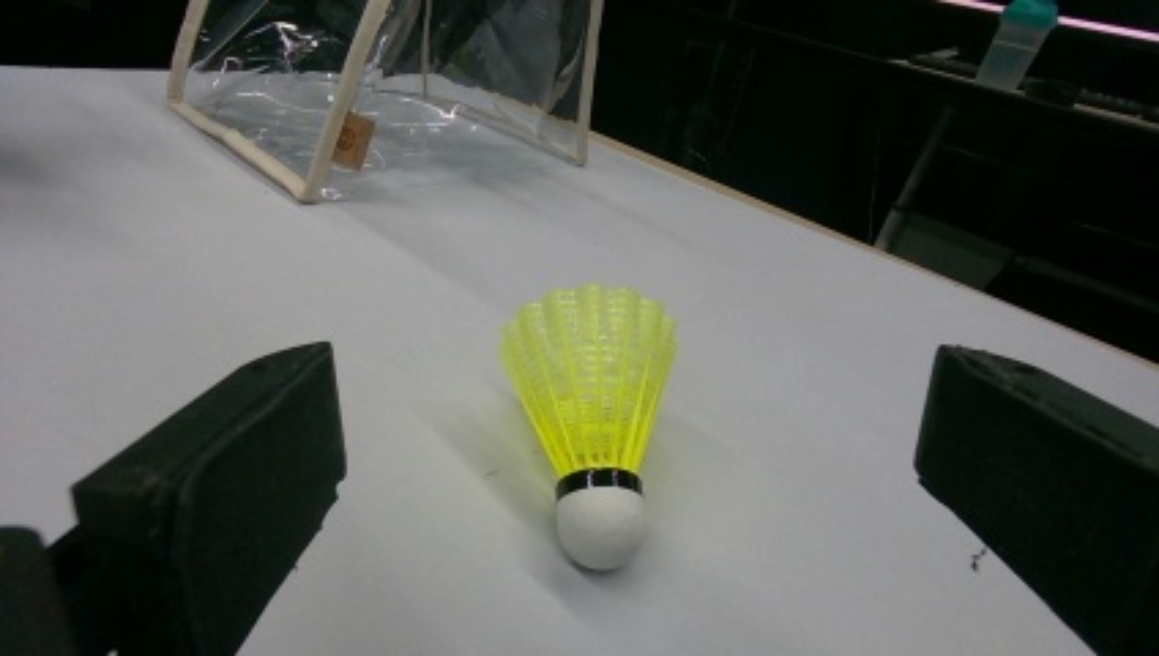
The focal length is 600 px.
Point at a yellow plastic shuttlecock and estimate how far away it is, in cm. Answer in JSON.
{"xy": [589, 337], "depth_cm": 19.1}
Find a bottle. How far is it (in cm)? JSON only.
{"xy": [1037, 28], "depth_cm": 91.4}
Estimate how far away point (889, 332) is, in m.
0.346
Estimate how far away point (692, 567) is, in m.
0.184
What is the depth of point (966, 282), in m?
1.488
